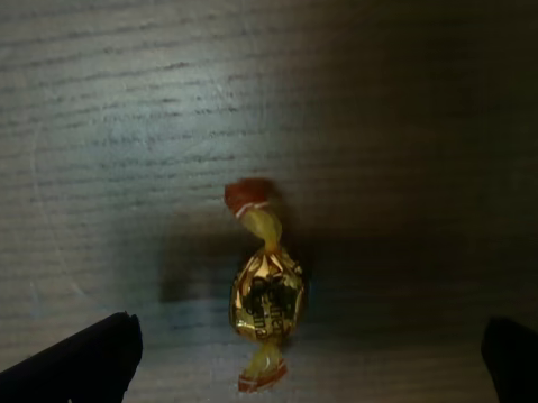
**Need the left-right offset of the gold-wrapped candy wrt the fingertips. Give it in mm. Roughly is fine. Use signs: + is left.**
13

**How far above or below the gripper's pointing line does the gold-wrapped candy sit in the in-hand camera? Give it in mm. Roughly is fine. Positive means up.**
10

